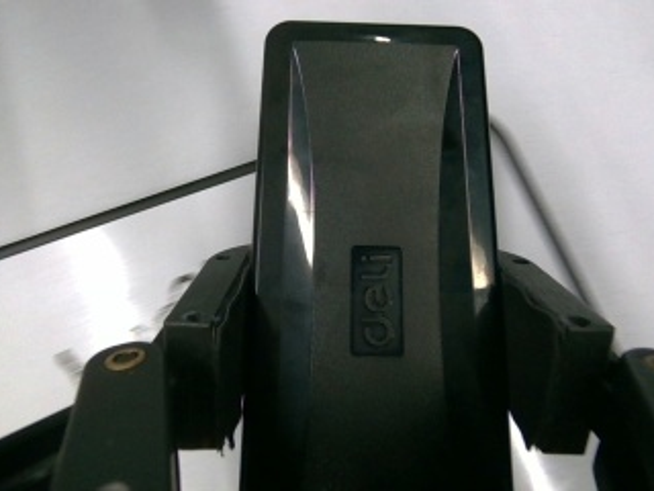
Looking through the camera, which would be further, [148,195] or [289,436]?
[148,195]

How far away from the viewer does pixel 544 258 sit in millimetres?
122

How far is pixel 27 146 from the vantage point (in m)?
0.124

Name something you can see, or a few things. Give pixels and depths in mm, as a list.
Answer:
- black plastic block eraser (368, 254): 79 mm

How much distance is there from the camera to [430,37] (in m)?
0.088

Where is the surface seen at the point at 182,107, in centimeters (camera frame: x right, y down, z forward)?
(-4.2, -4.1, 13.0)

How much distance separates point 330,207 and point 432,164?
0.021 meters

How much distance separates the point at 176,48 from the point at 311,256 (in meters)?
0.094

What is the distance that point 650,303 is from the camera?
0.124 metres

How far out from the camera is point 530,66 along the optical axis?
5.54 inches

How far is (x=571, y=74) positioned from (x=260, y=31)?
0.325ft

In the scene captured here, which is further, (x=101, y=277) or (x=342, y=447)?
(x=101, y=277)

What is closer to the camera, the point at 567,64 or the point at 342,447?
the point at 342,447

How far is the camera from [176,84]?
0.432 feet

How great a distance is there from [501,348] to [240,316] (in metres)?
0.045

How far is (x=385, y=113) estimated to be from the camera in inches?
3.32

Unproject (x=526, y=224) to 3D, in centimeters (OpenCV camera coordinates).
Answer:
(5.5, -0.6, 12.4)

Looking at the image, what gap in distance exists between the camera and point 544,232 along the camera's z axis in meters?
0.124
